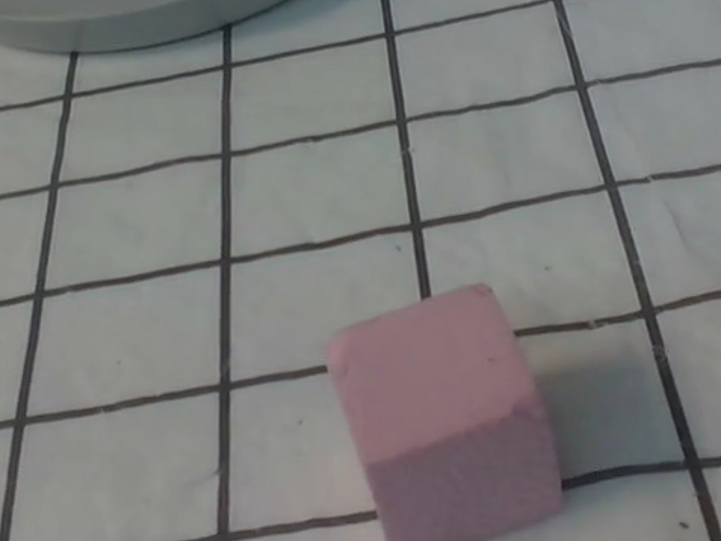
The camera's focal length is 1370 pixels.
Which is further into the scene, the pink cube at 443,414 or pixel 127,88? pixel 127,88
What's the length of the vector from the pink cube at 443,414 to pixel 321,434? 0.054 m
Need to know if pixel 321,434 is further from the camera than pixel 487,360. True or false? true
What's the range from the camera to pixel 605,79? 0.356 m
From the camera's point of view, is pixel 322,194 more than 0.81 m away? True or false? false
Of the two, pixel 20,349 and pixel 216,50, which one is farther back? pixel 216,50
